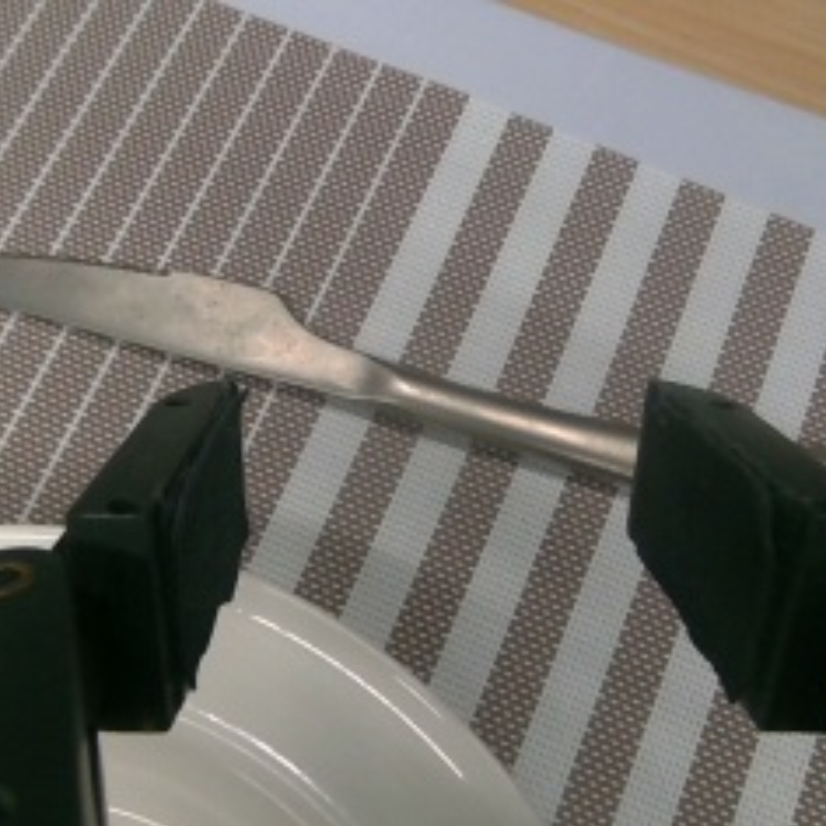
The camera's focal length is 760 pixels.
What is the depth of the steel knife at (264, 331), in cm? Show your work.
True size ≈ 2.0 cm
Edge pixels: (252, 376), (275, 295)
Size in pixels = √((275 - 252)² + (376 - 295)²) = 84 px
Distance = focal length · true size / size in pixels = 760 · 2.0 / 84 = 18.1 cm
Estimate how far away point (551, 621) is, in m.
0.162
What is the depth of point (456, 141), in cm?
18.8
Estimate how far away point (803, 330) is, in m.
0.177
